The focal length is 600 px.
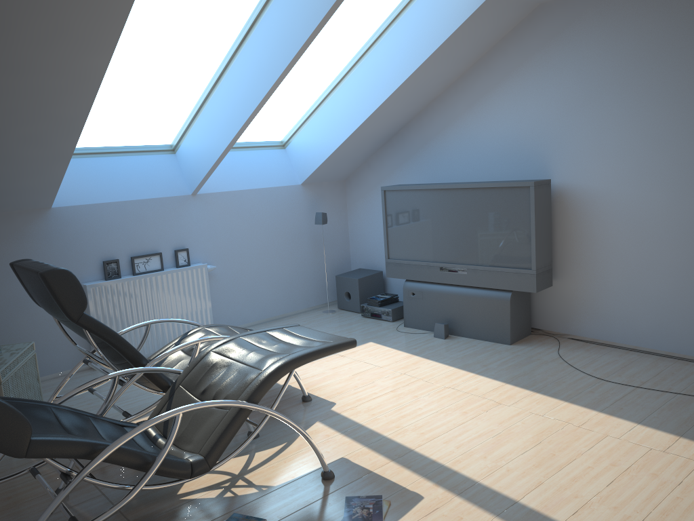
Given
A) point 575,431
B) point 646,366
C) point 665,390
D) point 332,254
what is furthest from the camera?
point 332,254

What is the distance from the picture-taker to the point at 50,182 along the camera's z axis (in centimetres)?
485

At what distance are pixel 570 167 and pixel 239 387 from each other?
11.7 feet

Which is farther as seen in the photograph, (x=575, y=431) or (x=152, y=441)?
(x=575, y=431)

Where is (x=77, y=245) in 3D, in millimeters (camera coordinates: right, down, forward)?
(-2422, -131, 5403)

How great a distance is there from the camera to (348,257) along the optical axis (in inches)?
297

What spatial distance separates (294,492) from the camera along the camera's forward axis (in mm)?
3192

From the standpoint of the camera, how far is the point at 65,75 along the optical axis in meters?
3.73

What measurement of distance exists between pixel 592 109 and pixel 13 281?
5.06 metres

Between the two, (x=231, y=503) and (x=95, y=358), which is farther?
(x=95, y=358)

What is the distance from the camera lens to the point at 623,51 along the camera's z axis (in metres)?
4.70

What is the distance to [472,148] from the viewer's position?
592 cm

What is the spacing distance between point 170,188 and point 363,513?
4.08 meters

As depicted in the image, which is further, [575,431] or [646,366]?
[646,366]

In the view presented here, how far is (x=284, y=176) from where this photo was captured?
22.6 ft

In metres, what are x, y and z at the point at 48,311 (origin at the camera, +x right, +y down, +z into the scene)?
(-1.78, 0.30, 3.58)

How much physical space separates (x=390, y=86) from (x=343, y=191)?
1951 millimetres

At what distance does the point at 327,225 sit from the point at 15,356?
3833 millimetres

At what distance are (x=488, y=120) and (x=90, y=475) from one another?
4.58m

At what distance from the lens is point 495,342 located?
547 centimetres

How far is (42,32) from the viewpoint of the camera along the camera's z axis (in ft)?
10.9

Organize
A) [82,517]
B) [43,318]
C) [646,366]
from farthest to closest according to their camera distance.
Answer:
[43,318], [646,366], [82,517]

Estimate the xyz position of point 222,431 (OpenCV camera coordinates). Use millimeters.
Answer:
(-602, 829, 2911)
